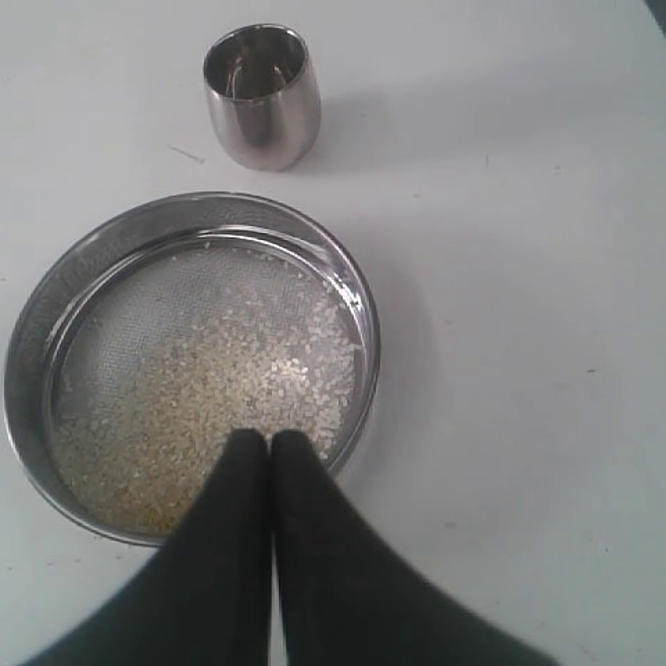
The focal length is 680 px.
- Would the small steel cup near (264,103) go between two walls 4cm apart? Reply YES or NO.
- NO
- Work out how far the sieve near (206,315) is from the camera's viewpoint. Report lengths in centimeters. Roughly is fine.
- 43cm
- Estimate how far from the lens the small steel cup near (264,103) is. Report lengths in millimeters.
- 416mm
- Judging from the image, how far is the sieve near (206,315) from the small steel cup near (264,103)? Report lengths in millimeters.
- 135mm
